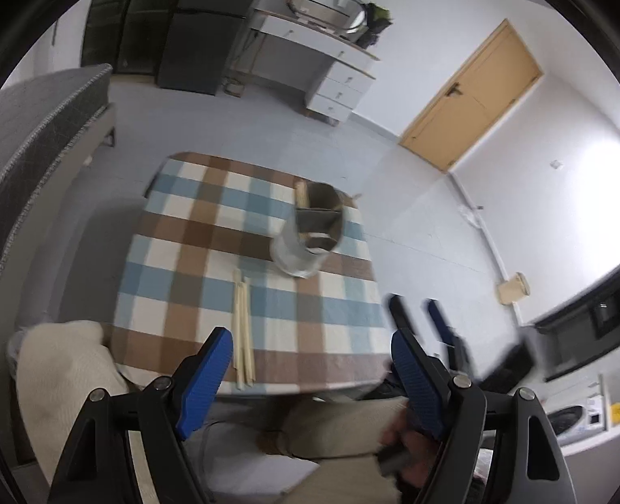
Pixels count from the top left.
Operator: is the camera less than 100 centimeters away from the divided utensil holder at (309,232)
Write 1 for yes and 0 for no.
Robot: 1
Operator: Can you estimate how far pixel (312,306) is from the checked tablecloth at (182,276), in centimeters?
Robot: I'd say 27.3 centimeters.
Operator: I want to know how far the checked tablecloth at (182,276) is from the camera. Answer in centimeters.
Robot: Roughly 42.4 centimeters from the viewpoint.
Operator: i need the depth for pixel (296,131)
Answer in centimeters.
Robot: I'd say 160.5 centimeters.
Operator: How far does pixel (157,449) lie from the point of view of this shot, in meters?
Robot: 0.040 meters.
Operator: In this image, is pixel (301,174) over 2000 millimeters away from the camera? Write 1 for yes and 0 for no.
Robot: 0
